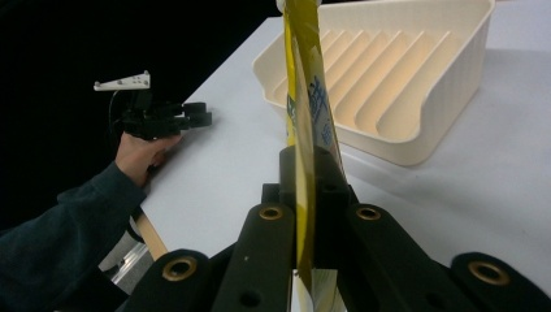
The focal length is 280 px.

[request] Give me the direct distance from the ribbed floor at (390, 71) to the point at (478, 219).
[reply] About 15.2 cm.
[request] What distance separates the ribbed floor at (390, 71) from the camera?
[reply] Around 27.9 cm.
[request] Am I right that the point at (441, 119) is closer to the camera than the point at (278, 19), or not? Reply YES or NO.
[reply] YES
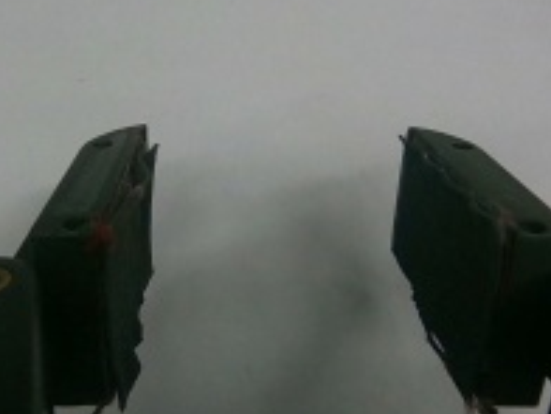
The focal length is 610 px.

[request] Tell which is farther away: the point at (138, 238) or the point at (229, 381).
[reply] The point at (229, 381) is deeper.
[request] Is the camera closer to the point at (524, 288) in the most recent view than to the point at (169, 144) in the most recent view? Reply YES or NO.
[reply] YES
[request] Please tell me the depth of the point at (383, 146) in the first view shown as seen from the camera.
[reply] I'd estimate 26.1 cm.
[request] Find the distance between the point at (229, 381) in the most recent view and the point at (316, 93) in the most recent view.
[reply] About 6.6 cm apart.
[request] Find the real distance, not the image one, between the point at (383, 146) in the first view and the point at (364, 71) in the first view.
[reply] My estimate is 8.5 cm.
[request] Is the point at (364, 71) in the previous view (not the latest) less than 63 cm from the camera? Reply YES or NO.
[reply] YES
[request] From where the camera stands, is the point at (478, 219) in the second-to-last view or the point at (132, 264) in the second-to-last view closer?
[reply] The point at (478, 219) in the second-to-last view sits closer.
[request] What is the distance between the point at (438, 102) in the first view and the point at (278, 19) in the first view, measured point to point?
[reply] That's roughly 53.3 cm.
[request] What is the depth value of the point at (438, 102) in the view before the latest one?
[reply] It's about 22.7 cm away.
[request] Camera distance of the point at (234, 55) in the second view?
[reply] Around 14.5 cm.
